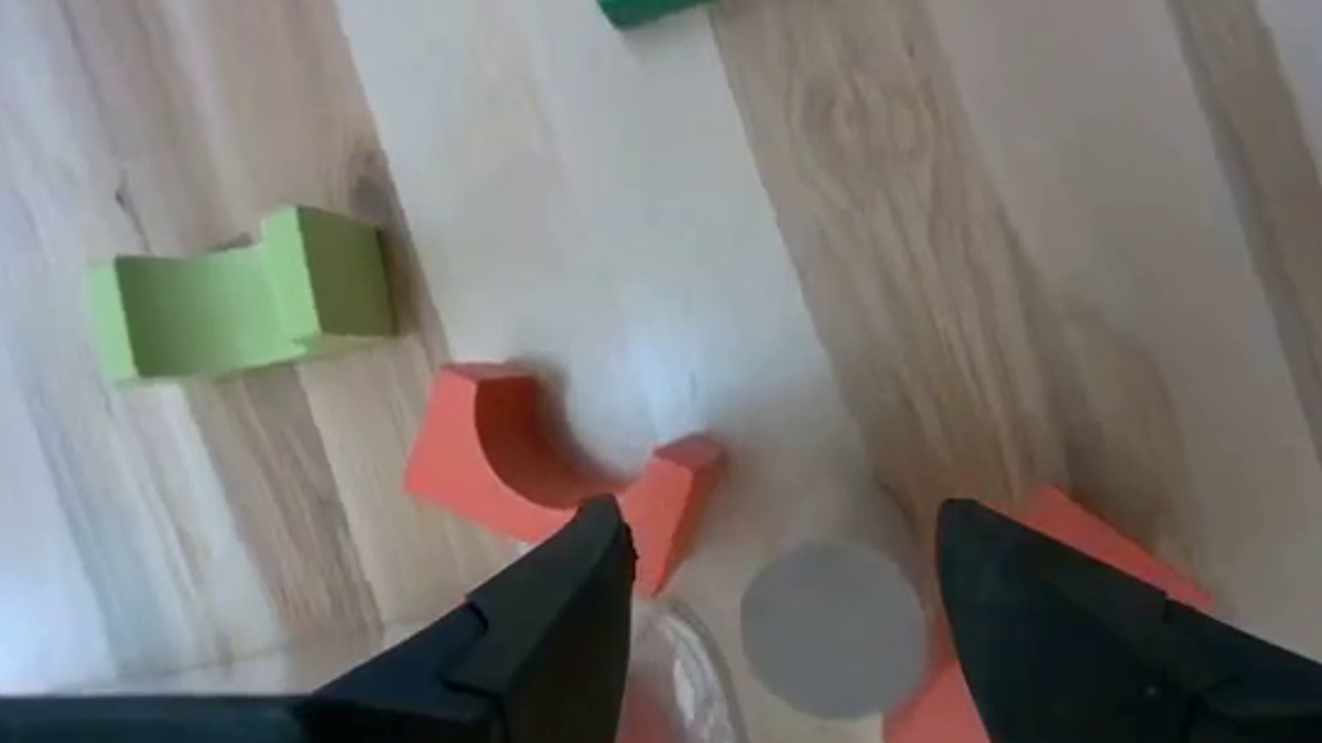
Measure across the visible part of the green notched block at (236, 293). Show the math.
Actual size ≈ 6.7 cm
Endpoints: (93, 321), (384, 266)
Size in the image = sqrt((384 - 93)^2 + (321 - 266)^2) = 296 px
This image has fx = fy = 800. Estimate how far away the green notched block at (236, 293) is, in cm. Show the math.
Depth = focal length * actual size / size in the image = 800 * 6.7 / 296 = 18.1 cm
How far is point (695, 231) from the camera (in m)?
0.173
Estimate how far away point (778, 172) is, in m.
0.169
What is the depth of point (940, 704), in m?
0.148
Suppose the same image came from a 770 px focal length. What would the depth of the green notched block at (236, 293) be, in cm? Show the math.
Depth = focal length * actual size / size in the image = 770 * 6.7 / 296 = 17.4 cm
